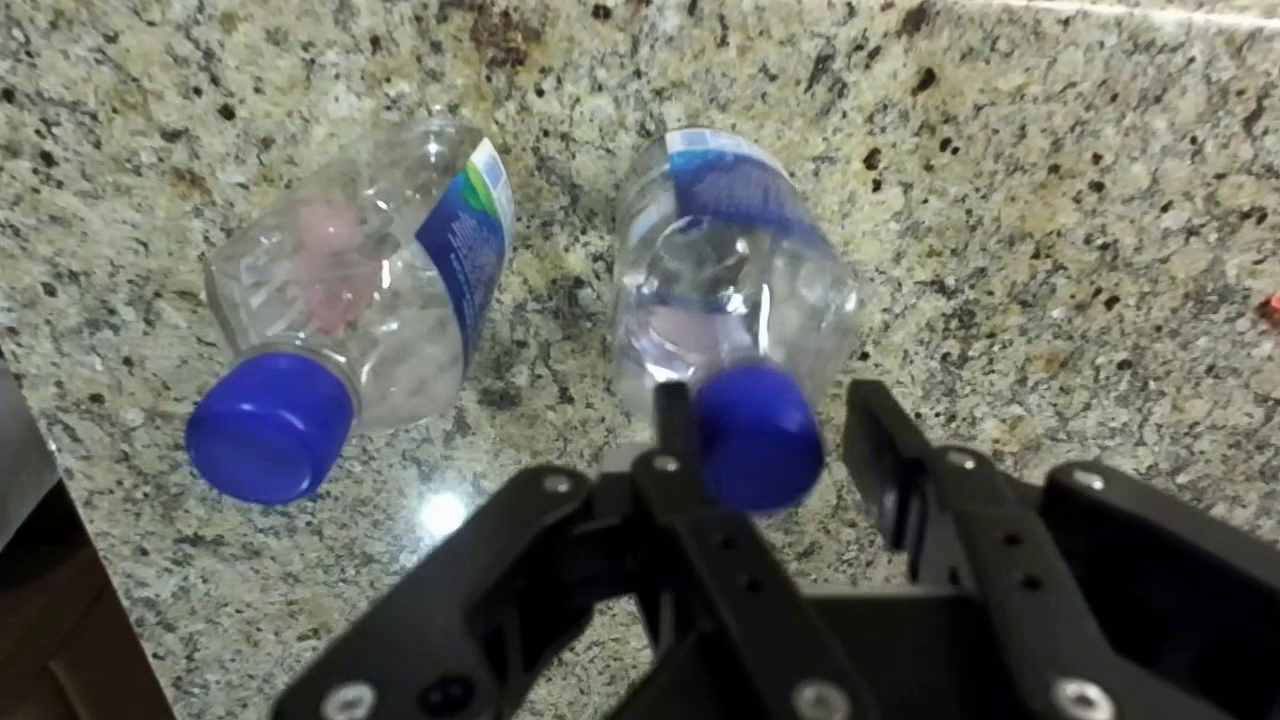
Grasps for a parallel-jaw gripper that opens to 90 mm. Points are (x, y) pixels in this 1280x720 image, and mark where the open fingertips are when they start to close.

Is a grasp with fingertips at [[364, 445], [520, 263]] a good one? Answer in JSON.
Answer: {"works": false, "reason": "slips"}

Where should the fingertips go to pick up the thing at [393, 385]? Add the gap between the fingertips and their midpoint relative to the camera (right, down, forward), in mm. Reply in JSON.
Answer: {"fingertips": [[156, 293], [456, 419]], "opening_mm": 73, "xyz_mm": [-80, 0, 178]}

